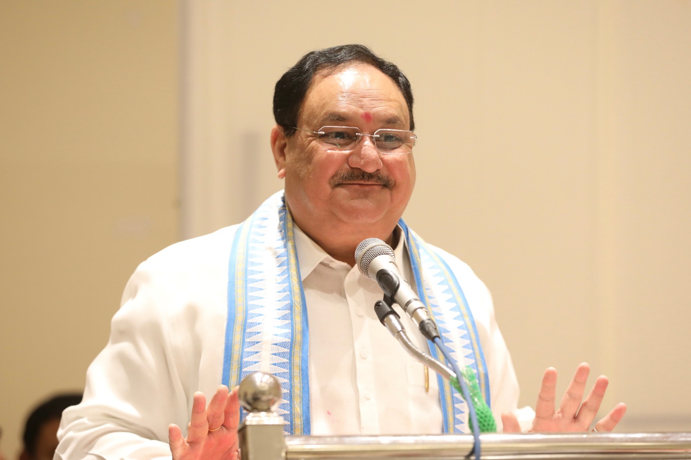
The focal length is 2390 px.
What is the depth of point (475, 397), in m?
2.494
